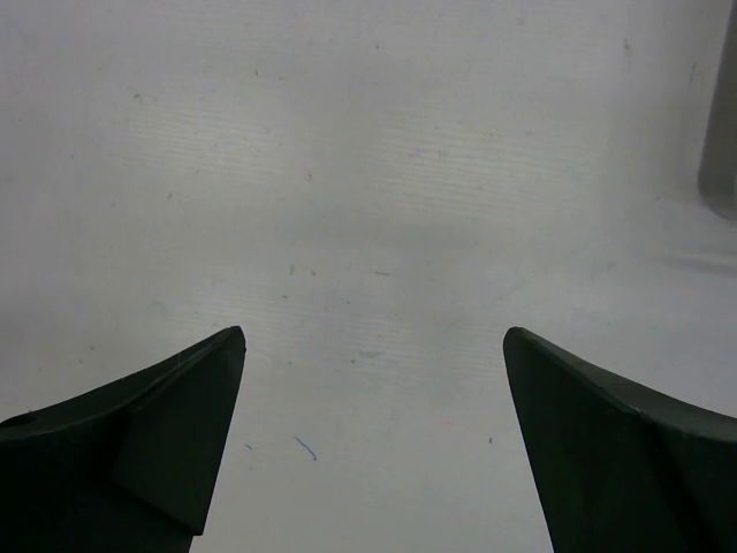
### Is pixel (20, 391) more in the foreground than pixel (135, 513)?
no

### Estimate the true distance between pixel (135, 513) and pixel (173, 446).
16 mm

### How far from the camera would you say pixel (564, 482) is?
103 mm

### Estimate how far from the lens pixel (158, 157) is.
314 mm

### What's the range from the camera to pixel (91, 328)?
341 mm

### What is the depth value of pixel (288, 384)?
332 mm

